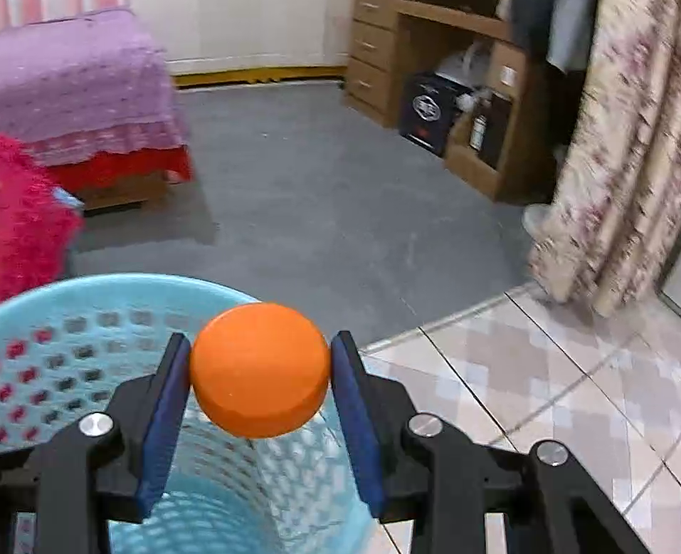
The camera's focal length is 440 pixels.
From the camera's point of view, which is nearer: point <453, 215> or point <212, 112>?
point <453, 215>
Tell me how far into the scene point <349, 118> sits, measured from the camera.
~2.04 meters
What's the camera depth reading for point <332, 498>?
~0.21 meters
Give the depth of point <344, 161> relative to the camera.
~1.64 meters
Estimate the distance that separates point <212, 112> and point <332, 498>.
~2.07 meters
Where along the depth axis is point <561, 362>, counting from the camera?
~0.94 meters
what is distance of point <446, 231> to the camera
~1.33 meters
